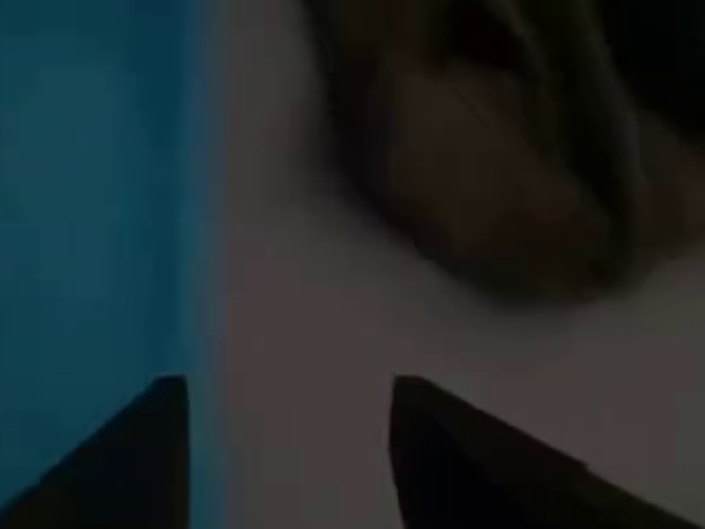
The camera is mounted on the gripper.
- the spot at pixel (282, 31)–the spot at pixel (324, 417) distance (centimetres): 11.0
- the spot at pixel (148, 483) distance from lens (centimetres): 7.0
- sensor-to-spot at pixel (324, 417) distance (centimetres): 19.7
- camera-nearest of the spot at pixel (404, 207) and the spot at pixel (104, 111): spot at pixel (104, 111)
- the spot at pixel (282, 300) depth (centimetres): 19.7
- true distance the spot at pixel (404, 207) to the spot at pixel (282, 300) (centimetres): 5.1
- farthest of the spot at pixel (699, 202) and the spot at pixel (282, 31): spot at pixel (699, 202)
